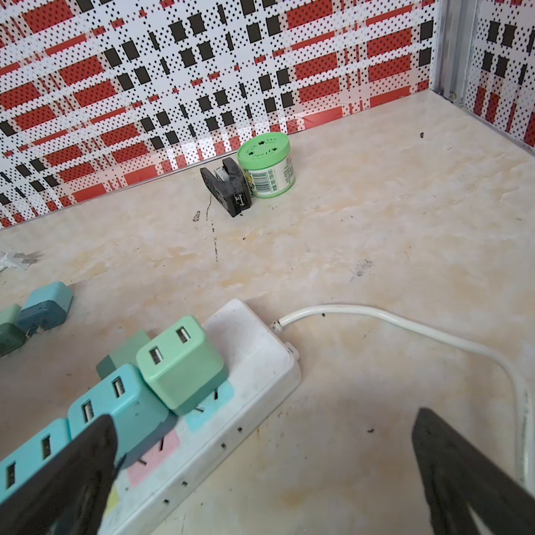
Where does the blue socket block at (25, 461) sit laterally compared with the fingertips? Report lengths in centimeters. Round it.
left: 12 cm
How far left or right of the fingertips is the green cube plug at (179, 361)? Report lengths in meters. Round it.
left: 0.04 m
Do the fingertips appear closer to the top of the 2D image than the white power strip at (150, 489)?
yes
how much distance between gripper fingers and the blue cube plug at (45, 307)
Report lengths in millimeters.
roughly 326 mm
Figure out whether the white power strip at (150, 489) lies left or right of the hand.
left
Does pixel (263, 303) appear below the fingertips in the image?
no
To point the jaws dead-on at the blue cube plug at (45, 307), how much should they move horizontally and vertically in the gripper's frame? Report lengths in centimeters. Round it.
left: 23 cm; down: 10 cm
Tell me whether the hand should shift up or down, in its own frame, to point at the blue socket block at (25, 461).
down
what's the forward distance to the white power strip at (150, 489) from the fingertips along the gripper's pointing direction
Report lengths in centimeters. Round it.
roughly 4 cm
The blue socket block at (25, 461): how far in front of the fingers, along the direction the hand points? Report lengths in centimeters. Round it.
roughly 3 cm
